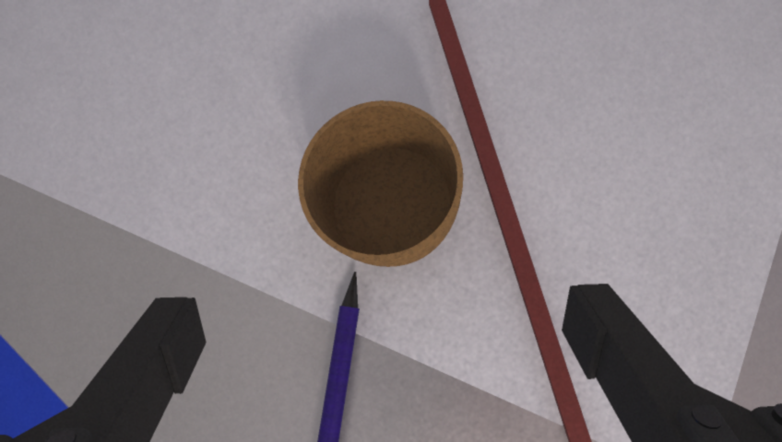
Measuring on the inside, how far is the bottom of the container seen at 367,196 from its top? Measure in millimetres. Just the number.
52
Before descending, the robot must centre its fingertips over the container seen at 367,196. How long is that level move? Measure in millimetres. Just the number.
67
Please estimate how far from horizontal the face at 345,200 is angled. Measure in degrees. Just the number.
0
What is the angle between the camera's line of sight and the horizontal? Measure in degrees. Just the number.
76
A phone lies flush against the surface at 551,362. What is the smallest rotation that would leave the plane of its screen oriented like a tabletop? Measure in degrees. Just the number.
1
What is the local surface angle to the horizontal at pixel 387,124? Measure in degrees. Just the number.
88
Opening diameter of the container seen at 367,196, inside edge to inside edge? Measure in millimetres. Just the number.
75
